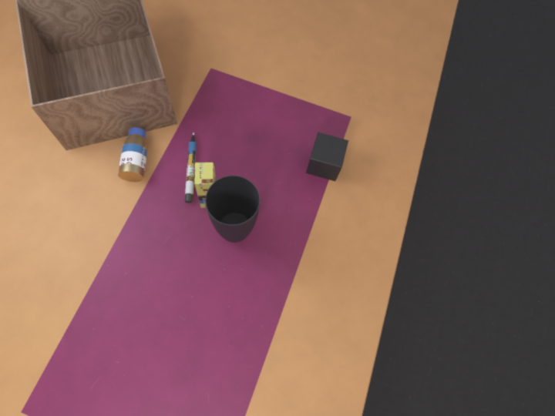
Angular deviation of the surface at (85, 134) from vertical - 0 degrees
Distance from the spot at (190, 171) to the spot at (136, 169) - 9.3 centimetres
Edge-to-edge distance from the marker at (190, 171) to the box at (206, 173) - 1.3 centimetres
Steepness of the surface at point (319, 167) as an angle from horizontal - 90 degrees
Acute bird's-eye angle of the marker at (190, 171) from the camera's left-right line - 89 degrees
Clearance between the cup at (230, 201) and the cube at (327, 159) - 13.4 centimetres
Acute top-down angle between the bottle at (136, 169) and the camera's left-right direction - 90 degrees
